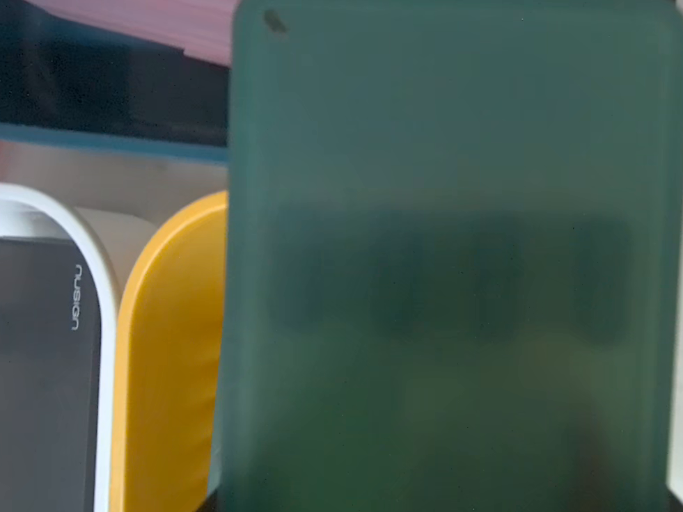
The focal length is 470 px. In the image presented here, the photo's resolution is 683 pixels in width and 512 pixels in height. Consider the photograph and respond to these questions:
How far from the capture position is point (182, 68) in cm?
24.2

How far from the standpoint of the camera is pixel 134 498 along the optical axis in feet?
0.61

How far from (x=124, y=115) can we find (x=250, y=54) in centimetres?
21.2

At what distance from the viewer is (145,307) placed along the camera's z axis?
0.589 ft

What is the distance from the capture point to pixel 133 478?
0.18 meters

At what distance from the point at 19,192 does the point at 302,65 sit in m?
0.17

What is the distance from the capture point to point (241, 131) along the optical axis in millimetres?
67

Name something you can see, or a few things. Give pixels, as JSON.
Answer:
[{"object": "dark green case", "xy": [454, 242]}]

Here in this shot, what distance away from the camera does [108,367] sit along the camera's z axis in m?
0.18

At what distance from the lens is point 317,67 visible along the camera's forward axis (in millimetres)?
65

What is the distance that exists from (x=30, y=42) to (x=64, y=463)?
0.19 meters

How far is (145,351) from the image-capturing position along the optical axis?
0.18 meters

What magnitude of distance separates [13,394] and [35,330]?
3.0 centimetres

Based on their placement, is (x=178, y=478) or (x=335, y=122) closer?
(x=335, y=122)

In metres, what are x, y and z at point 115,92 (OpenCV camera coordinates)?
(-0.108, -0.077, 0.256)

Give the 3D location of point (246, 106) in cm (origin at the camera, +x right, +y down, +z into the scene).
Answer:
(-1.2, -1.9, 6.7)

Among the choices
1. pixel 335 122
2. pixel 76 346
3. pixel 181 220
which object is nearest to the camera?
pixel 335 122

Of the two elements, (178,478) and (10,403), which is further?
(10,403)
